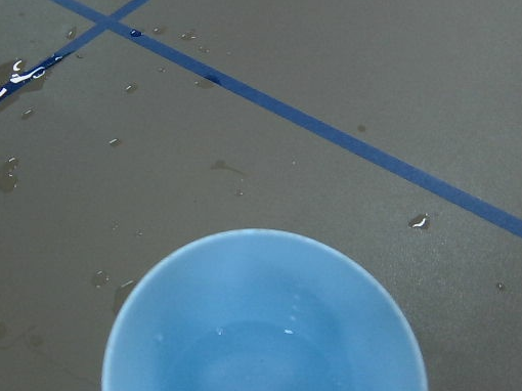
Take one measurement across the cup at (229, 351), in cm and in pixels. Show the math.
True size ≈ 7.8 cm
Opposite edges: (104, 351), (421, 351)
Size in pixels = 421 − 104 = 317 px
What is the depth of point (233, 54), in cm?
30.7
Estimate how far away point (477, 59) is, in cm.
29.4
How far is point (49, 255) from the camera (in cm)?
23.1
